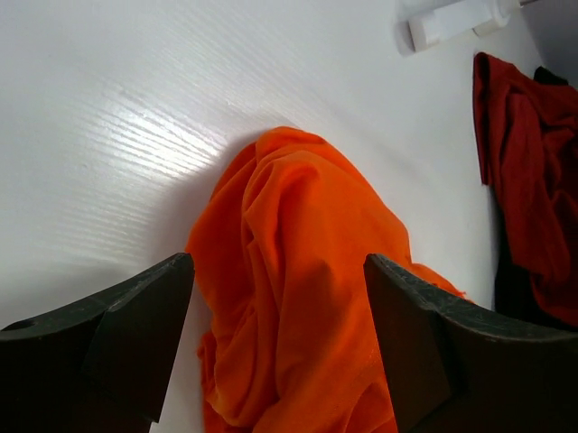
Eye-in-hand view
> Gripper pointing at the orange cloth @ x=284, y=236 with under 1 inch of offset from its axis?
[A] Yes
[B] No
[A]
